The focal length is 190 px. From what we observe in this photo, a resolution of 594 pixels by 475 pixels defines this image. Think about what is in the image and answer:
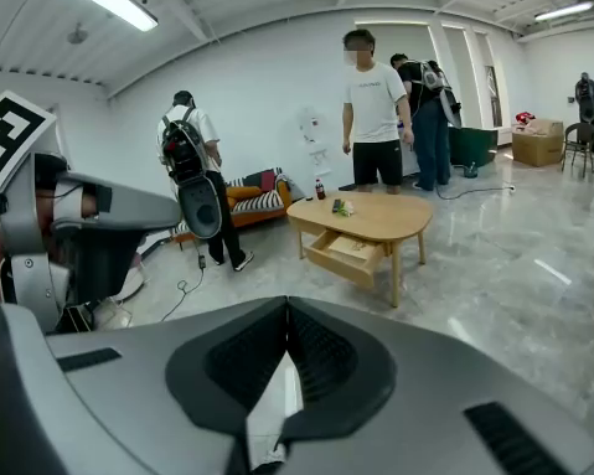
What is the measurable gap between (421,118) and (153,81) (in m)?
3.749

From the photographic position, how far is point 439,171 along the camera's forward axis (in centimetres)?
193.4

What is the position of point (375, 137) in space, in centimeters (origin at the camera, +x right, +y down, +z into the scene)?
(62.1, -76.6, 126.6)

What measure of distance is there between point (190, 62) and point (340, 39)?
87.73 inches

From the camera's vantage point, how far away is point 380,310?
0.988m

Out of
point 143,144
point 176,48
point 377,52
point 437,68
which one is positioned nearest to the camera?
point 437,68

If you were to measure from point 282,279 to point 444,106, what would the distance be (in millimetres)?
2364

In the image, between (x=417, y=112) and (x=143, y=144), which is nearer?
(x=417, y=112)

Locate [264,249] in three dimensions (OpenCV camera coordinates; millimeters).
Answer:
(-330, 131, 1912)

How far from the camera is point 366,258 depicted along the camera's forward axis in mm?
813

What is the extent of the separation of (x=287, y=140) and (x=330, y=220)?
186.4 cm

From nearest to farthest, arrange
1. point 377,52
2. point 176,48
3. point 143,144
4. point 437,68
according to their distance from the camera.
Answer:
point 437,68, point 176,48, point 377,52, point 143,144

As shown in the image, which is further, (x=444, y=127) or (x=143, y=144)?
(x=143, y=144)

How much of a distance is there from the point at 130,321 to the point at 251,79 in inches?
124.38

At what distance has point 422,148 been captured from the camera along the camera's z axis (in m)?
1.768

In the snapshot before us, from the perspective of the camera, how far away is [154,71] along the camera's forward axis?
1702 millimetres

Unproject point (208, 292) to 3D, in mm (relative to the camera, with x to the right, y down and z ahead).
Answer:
(-748, 485, 1517)

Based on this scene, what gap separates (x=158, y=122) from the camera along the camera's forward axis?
2089 millimetres

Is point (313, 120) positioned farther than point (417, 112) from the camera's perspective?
Yes

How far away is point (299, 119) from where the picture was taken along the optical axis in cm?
209.3

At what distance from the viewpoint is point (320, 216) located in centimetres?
116.4

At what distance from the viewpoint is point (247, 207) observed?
2.156m

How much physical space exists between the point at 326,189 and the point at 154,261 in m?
2.687
